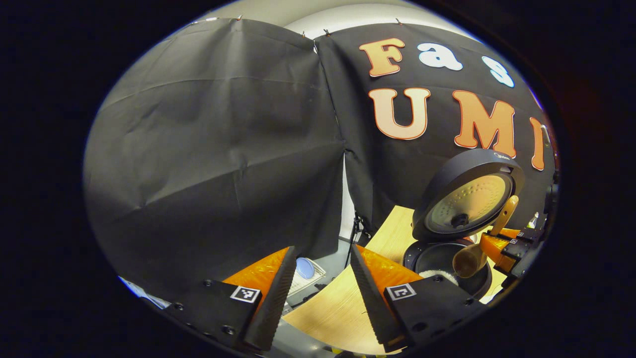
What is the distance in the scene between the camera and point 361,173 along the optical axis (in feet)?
3.320

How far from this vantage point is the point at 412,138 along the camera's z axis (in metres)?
0.668

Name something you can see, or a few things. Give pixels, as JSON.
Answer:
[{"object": "wooden table", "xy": [343, 308]}, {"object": "wooden spoon", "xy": [477, 248]}, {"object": "rice cooker", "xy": [447, 263]}]

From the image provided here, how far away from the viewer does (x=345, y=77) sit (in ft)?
2.623

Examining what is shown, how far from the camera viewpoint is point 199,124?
361 millimetres

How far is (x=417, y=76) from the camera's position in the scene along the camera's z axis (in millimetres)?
501

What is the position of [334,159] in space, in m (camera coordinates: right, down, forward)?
(0.091, -0.140, 0.924)

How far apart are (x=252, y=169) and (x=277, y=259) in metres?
0.476

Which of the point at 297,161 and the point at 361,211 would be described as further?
the point at 361,211

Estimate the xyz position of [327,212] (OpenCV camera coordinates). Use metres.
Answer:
(0.061, 0.238, 1.044)

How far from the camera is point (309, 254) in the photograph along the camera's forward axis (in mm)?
1089

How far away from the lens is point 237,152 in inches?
18.76

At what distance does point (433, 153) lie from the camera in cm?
60.3

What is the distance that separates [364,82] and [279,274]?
1025 mm

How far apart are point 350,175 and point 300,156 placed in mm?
457

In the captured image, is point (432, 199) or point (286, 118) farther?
point (286, 118)

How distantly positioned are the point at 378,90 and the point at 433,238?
83.8 cm

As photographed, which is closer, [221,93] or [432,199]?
[432,199]
